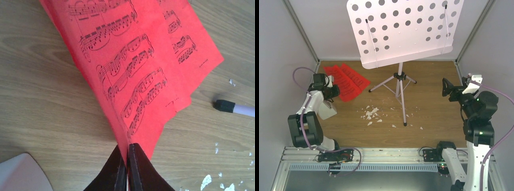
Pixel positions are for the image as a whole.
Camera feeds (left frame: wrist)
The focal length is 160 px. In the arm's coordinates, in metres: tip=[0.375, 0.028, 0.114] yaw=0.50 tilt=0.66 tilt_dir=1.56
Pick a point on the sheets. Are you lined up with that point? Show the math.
Sheets: at (131, 59)
Going straight down, the gripper lands at: (98, 135)
Error right in the picture ≈ 0.041 m
Error up in the picture ≈ 0.097 m
Picture right, in the arm's axes = (cos(yaw), sin(yaw)) = (cos(0.50), sin(0.50)) = (0.878, 0.479)
Picture up, in the arm's axes = (-sin(yaw), cos(yaw)) = (-0.479, 0.878)
Move = error right × picture right + error up × picture up = 0.041 × (0.878, 0.479) + 0.097 × (-0.479, 0.878) = (-0.010, 0.105) m
New position = tip + move = (0.375, 0.028) + (-0.010, 0.105) = (0.365, 0.133) m
Length of the move = √((-0.010)² + 0.105²) = 0.105 m
Lined up (within 0.02 m)? 0.105 ≥ 0.02, so no
